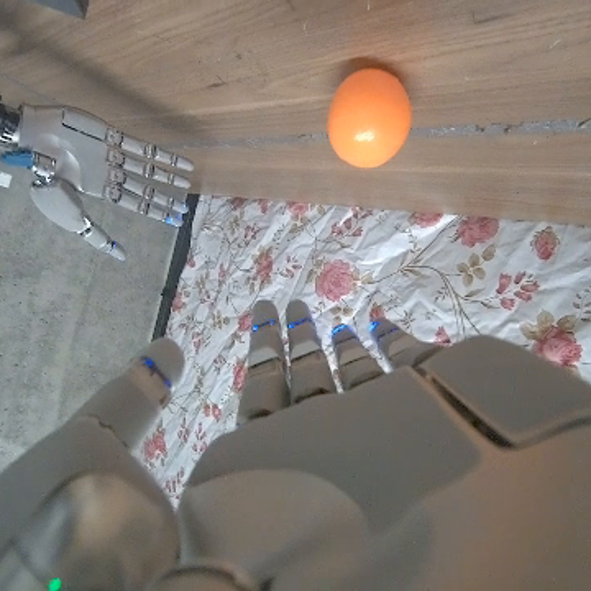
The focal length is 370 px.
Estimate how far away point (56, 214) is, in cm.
42.6
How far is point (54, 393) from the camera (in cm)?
92.4
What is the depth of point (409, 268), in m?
0.665
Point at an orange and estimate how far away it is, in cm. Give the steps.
Location: (370, 112)
Opposite edges: (329, 118), (411, 118)
Size in pixels = 411 − 329 = 82 px
True size ≈ 7.0 cm
Depth = focal length × true size / size in pixels = 370 × 7.0 / 82 = 31.6 cm
